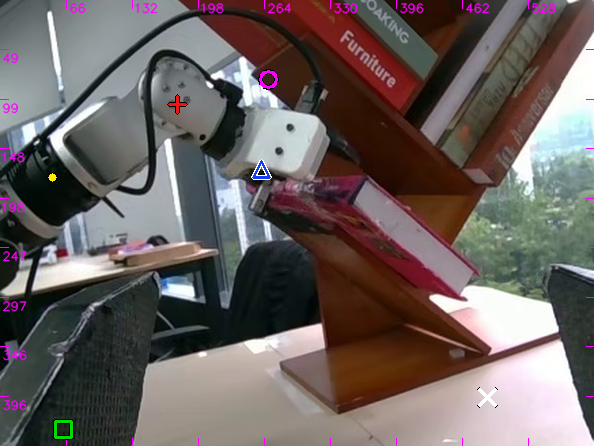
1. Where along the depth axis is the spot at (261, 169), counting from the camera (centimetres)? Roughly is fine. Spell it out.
Forty-two centimetres.
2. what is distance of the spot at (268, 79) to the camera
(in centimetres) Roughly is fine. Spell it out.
Fifty-four centimetres.
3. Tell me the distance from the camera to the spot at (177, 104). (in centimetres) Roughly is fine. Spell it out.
Thirty-nine centimetres.
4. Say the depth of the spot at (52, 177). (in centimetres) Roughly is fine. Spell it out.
Thirty-nine centimetres.
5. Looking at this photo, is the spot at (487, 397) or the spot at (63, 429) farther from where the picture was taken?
The spot at (487, 397).
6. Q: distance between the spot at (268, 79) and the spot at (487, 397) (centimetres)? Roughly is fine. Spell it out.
Thirty-six centimetres.
